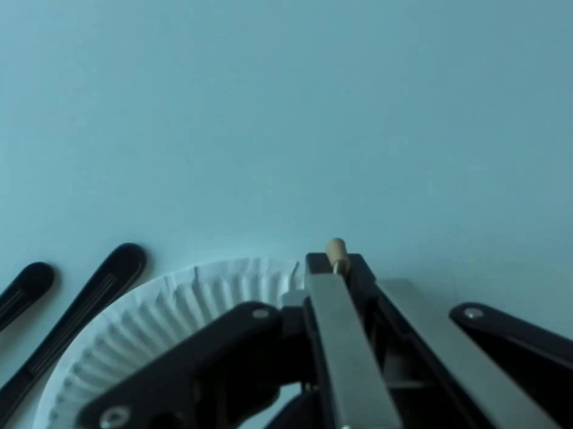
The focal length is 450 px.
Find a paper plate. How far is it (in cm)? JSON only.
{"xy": [162, 312], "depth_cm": 21.0}
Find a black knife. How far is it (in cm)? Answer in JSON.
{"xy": [121, 268], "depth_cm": 22.3}
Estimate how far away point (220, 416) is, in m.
0.10
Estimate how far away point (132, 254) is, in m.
0.22
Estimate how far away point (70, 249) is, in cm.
23.0
